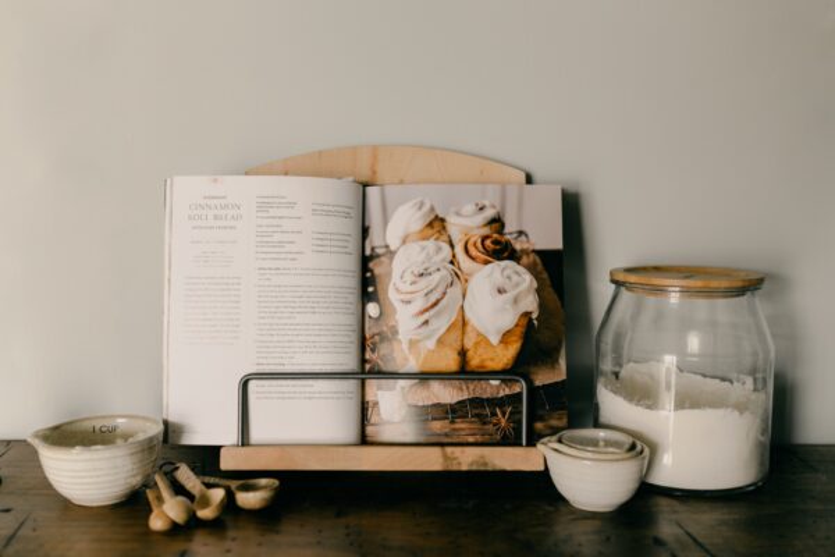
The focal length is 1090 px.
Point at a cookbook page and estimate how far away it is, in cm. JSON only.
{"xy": [262, 307], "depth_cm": 103.7}
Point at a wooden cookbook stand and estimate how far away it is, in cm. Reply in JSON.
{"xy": [382, 454], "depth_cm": 101.3}
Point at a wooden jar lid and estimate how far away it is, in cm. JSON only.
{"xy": [688, 279], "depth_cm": 99.2}
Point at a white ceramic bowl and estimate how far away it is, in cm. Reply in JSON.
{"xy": [99, 457], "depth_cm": 94.2}
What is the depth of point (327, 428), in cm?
103.5
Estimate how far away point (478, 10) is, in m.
1.119
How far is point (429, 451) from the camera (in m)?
1.015
